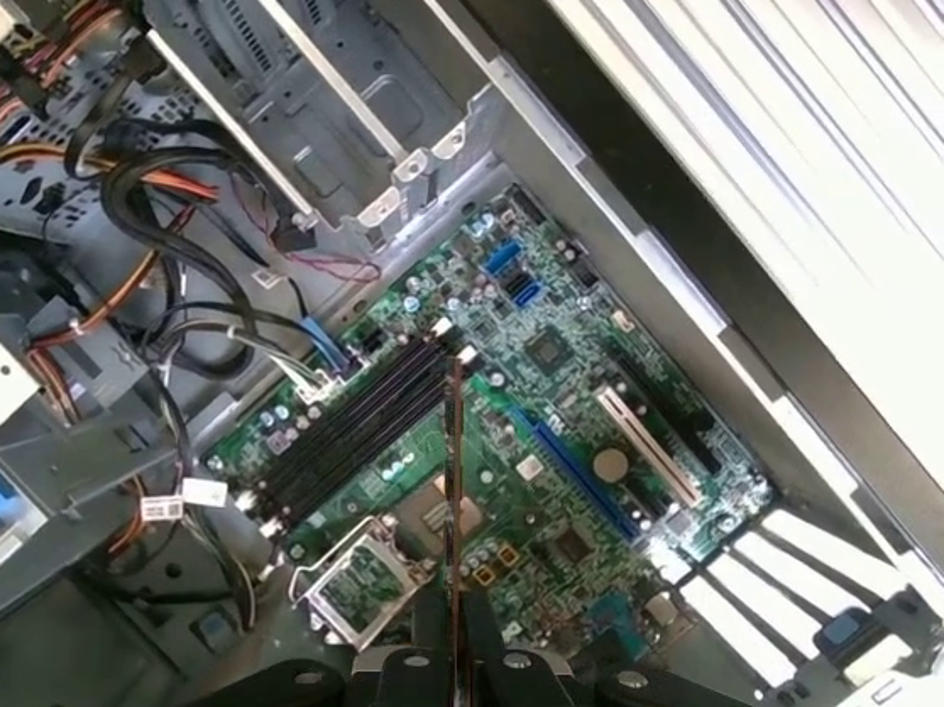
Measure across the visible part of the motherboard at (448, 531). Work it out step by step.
True span ≈ 24.9 cm
Endpoints: (333, 635), (656, 344)
Span in the image = √((656 - 333)² + (635 - 344)²) = 435 px
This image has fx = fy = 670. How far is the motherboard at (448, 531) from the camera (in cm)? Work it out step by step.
Distance from the camera = focal length × true span / span in the image = 670 × 24.9 / 435 = 38.4 cm
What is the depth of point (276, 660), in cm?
32.5
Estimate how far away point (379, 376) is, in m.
0.380
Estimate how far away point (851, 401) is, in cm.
22.8
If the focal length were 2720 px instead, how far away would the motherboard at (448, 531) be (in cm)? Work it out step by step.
Distance from the camera = focal length × true span / span in the image = 2720 × 24.9 / 435 = 155.7 cm
